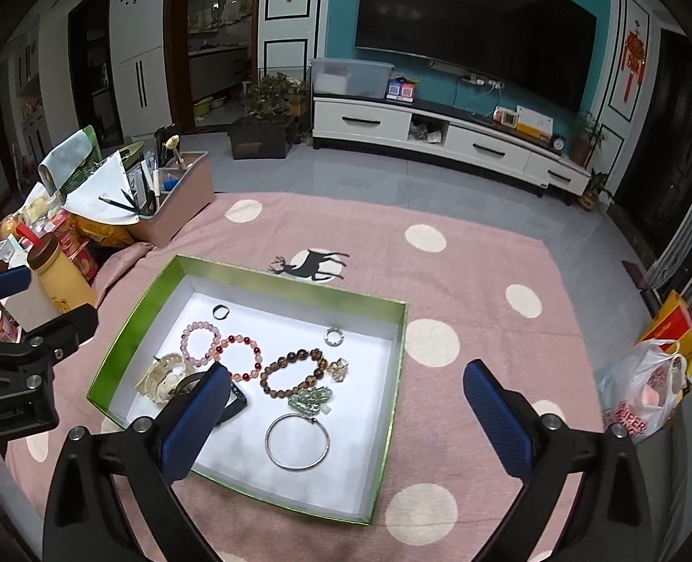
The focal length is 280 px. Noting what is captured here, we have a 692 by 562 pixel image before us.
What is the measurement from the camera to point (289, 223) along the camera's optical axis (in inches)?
18.00

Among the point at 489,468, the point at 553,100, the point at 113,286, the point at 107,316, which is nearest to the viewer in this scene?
the point at 489,468

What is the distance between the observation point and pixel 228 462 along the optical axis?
0.21 meters

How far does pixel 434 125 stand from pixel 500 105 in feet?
1.87

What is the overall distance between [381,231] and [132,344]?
0.40 m

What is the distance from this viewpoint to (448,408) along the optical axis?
0.874 feet

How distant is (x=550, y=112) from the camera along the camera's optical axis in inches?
53.38

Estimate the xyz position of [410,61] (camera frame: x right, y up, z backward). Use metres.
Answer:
(0.421, 1.447, -1.397)

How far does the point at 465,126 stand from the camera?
140.9 cm

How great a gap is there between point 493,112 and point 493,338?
75.78 inches

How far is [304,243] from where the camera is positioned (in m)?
0.43

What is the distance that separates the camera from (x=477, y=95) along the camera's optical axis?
146.7 cm

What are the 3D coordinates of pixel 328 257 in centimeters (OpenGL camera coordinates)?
(-2.6, 3.5, -41.0)

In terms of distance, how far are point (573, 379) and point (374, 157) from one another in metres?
1.69

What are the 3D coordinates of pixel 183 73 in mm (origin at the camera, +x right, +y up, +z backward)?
(-1450, 1856, -1671)

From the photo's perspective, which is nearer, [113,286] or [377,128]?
[113,286]

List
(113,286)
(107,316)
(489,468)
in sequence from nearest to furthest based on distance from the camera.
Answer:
1. (489,468)
2. (107,316)
3. (113,286)

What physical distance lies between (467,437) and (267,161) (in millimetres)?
1725

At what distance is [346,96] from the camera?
1.42 m

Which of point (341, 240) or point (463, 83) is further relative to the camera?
point (463, 83)

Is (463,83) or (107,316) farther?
(463,83)

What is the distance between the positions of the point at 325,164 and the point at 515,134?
1.25m

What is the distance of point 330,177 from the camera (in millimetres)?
1478
